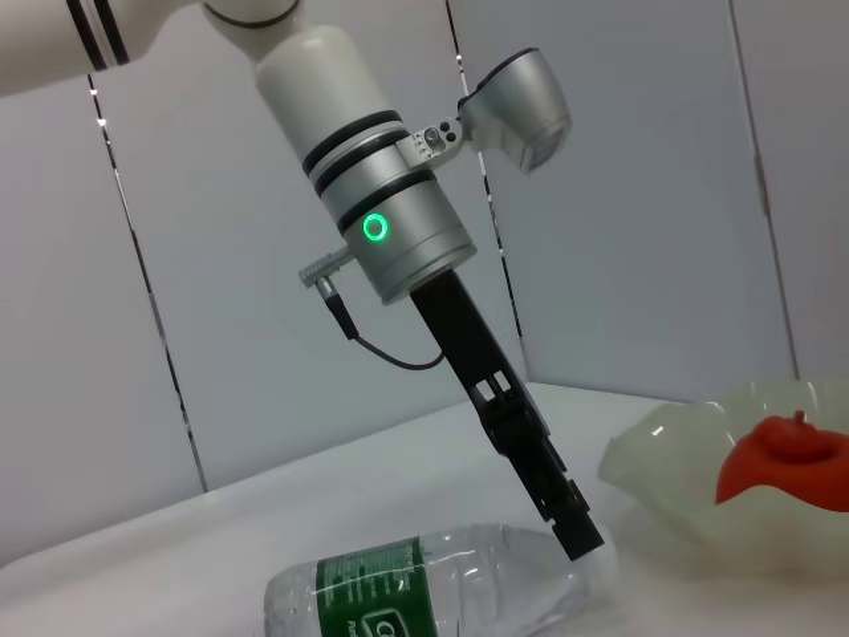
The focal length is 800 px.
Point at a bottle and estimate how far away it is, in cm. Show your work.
Location: (487, 580)
Endpoints: (272, 580), (612, 580)
Apparent size = 612 − 272 = 340 px
Actual size ≈ 17.6 cm
Depth = focal length × actual size / apparent size = 800 × 17.6 / 340 = 41.4 cm
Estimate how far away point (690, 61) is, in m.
0.648
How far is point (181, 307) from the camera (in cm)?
83.0
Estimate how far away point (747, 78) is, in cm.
60.5
